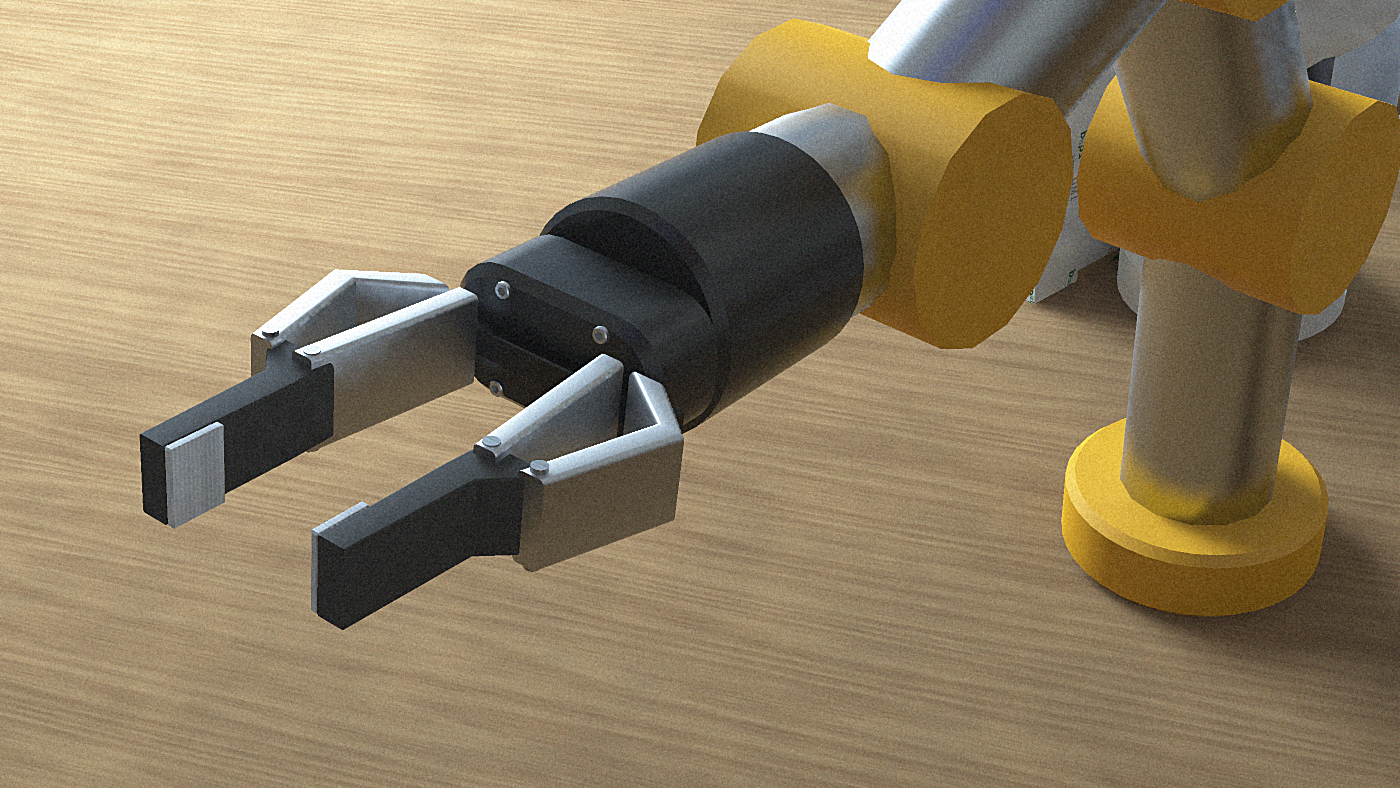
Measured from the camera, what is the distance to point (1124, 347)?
3.324 feet

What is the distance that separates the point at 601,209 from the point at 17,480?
0.537 m

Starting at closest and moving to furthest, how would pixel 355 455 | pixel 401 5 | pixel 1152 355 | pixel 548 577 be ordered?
pixel 1152 355 < pixel 548 577 < pixel 355 455 < pixel 401 5

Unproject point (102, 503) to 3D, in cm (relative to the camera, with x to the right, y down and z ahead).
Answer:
(-29.5, 5.4, 93.5)

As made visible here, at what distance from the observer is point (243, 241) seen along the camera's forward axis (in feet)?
3.761

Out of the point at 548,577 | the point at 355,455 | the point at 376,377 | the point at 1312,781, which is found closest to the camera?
the point at 376,377

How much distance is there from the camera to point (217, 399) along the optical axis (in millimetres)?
462

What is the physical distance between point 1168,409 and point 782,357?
0.307m

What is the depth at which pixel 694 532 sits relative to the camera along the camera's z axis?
898mm

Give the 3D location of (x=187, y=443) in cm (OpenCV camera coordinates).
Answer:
(-12.0, 1.2, 44.5)

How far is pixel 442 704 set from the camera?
808 millimetres

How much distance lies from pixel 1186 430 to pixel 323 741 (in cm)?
38.8

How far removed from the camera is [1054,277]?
1.053m

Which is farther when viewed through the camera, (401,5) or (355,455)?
(401,5)

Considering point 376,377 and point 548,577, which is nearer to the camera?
point 376,377

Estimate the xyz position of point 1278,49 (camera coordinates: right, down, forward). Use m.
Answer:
(0.206, -0.123, 0.676)

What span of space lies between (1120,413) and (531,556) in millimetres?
569

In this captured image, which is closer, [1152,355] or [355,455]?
[1152,355]

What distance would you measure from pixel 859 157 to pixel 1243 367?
0.270 metres

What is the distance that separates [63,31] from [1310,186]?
1.021 m

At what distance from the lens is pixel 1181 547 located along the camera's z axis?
2.691 ft

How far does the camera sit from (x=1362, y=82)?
1162mm

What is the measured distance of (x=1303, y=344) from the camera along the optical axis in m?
1.009
